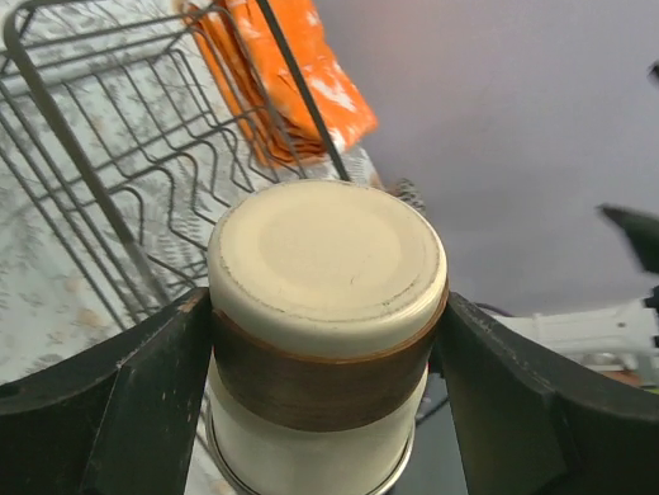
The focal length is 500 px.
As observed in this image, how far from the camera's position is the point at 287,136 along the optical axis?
544 mm

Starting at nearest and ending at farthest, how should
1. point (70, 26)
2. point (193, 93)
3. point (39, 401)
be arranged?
point (39, 401)
point (70, 26)
point (193, 93)

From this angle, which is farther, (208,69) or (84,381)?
(208,69)

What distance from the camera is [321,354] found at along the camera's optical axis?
11.4 centimetres

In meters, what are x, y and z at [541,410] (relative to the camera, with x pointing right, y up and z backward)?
(0.032, -0.024, -0.073)

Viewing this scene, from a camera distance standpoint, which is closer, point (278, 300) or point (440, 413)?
point (278, 300)

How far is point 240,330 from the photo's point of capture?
0.389 ft

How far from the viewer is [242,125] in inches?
21.30

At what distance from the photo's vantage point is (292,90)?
21.36 inches

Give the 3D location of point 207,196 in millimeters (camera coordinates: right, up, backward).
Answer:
(-117, 49, -475)

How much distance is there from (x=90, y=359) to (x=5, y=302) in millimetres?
262

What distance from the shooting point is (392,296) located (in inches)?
4.66

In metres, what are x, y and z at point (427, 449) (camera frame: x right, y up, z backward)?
(0.151, -0.311, -0.764)

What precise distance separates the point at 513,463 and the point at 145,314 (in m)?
0.345

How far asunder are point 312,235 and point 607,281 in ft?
3.005

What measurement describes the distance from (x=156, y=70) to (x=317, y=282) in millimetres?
405

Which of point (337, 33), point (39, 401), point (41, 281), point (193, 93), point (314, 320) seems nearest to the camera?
point (39, 401)

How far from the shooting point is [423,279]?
0.123 metres

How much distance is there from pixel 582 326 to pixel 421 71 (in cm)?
43.6

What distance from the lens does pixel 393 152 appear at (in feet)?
2.829

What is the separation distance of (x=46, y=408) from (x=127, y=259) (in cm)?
34.2

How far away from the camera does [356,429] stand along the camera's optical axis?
13.3cm

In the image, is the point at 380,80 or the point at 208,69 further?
the point at 380,80
